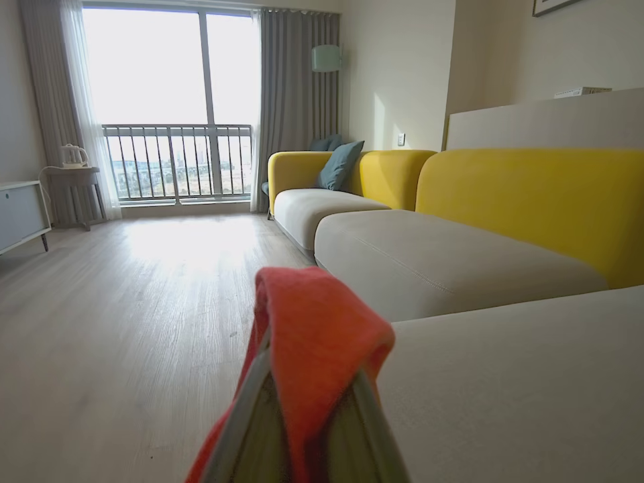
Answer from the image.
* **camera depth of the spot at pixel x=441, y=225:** 1.29 m
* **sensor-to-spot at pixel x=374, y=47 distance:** 2.83 m
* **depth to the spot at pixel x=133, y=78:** 3.26 m
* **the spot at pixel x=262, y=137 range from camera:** 3.49 m
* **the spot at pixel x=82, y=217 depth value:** 2.78 m
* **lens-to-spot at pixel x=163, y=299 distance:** 1.50 m
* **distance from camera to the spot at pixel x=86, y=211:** 2.82 m
